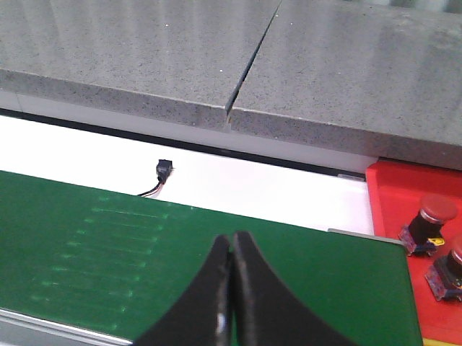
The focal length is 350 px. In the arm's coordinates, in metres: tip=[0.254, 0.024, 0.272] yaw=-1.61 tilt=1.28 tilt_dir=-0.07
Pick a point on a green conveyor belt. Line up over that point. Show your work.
Green conveyor belt: pixel (97, 259)
Spot straight below the gripper: below the picture
Error right in the picture ≈ -0.111 m
Error up in the picture ≈ 0.136 m
Picture right, in the arm's axes = (cos(yaw), sin(yaw)) = (cos(-1.61), sin(-1.61)) = (-0.039, -0.999)
Picture up, in the arm's axes = (-sin(yaw), cos(yaw)) = (0.999, -0.039)
Move = error right × picture right + error up × picture up = -0.111 × (-0.039, -0.999) + 0.136 × (0.999, -0.039) = (0.140, 0.106) m
New position = tip + move = (0.254, 0.024) + (0.140, 0.106) = (0.394, 0.130) m
Distance to move = √(0.140² + 0.106²) = 0.176 m
Lined up to begin with (within 0.02 m)? 0.176 ≥ 0.02, so no
